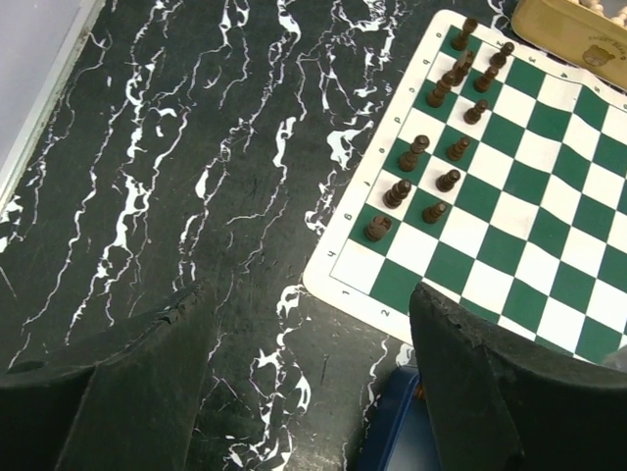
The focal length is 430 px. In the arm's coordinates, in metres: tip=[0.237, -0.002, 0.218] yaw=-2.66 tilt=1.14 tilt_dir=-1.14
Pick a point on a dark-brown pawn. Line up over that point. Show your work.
Dark-brown pawn: at (396, 195)
Spot straight below the gripper: (287, 326)
Offset right in the picture: about 0.088 m
Offset up in the picture: about 0.106 m
Picture right, in the arm's axes = (cos(yaw), sin(yaw)) = (cos(-2.66), sin(-2.66)) = (-0.886, -0.463)
Picture up, in the arm's axes = (-sin(yaw), cos(yaw)) = (0.463, -0.886)
Move = offset right * picture right + offset up * picture up = 0.088 * (-0.886, -0.463) + 0.106 * (0.463, -0.886) = (-0.029, -0.135) m
Goal = tip + move = (0.237, -0.002) + (-0.029, -0.135) = (0.208, -0.137) m
Distance to move = sqrt((-0.029)^2 + (-0.135)^2) = 0.138 m
Lined up before the move (within 0.02 m)? 0.138 >= 0.02, so no
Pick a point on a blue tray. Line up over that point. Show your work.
Blue tray: at (396, 436)
Spot straight below the gripper: (287, 326)
Offset right in the picture: about 0.071 m
Offset up in the picture: about -0.076 m
Picture right, in the arm's axes = (cos(yaw), sin(yaw)) = (cos(-2.66), sin(-2.66)) = (-0.886, -0.463)
Picture up, in the arm's axes = (-sin(yaw), cos(yaw)) = (0.463, -0.886)
Move = offset right * picture right + offset up * picture up = 0.071 * (-0.886, -0.463) + (-0.076) * (0.463, -0.886) = (-0.098, 0.034) m
Goal = tip + move = (0.237, -0.002) + (-0.098, 0.034) = (0.139, 0.032) m
Distance to move = sqrt((-0.098)^2 + 0.034^2) = 0.104 m
Lined up before the move (within 0.02 m)? 0.104 >= 0.02, so no
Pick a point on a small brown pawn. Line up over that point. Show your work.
Small brown pawn: at (436, 210)
Spot straight below the gripper: (287, 326)
Offset right in the picture: about 0.123 m
Offset up in the picture: about 0.096 m
Picture right, in the arm's axes = (cos(yaw), sin(yaw)) = (cos(-2.66), sin(-2.66)) = (-0.886, -0.463)
Picture up, in the arm's axes = (-sin(yaw), cos(yaw)) = (0.463, -0.886)
Move = offset right * picture right + offset up * picture up = 0.123 * (-0.886, -0.463) + 0.096 * (0.463, -0.886) = (-0.065, -0.142) m
Goal = tip + move = (0.237, -0.002) + (-0.065, -0.142) = (0.172, -0.144) m
Distance to move = sqrt((-0.065)^2 + (-0.142)^2) = 0.156 m
Lined up before the move (within 0.02 m)? 0.156 >= 0.02, so no
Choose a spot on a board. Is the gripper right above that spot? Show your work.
Board: at (562, 247)
Spot straight below the gripper: (287, 326)
Offset right in the picture: about 0.252 m
Offset up in the picture: about 0.072 m
Picture right, in the arm's axes = (cos(yaw), sin(yaw)) = (cos(-2.66), sin(-2.66)) = (-0.886, -0.463)
Picture up, in the arm's axes = (-sin(yaw), cos(yaw)) = (0.463, -0.886)
Move = offset right * picture right + offset up * picture up = 0.252 * (-0.886, -0.463) + 0.072 * (0.463, -0.886) = (-0.190, -0.180) m
Goal = tip + move = (0.237, -0.002) + (-0.190, -0.180) = (0.047, -0.182) m
Distance to move = sqrt((-0.190)^2 + (-0.180)^2) = 0.262 m
Lined up (within 0.02 m)? 0.262 >= 0.02, so no
